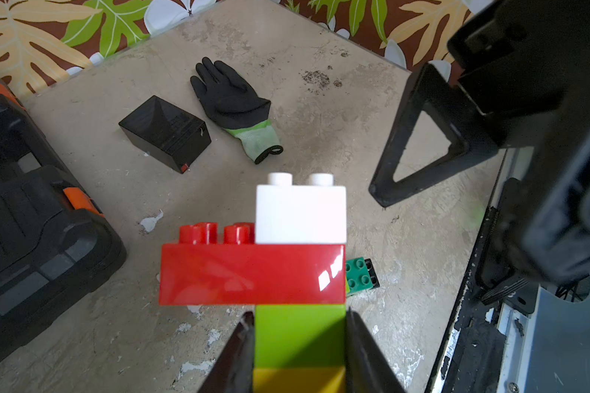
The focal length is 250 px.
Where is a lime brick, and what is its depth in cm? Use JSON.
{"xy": [299, 332], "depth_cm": 8.5}
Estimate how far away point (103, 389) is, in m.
0.251
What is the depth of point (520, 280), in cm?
33.2
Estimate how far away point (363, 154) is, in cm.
43.0
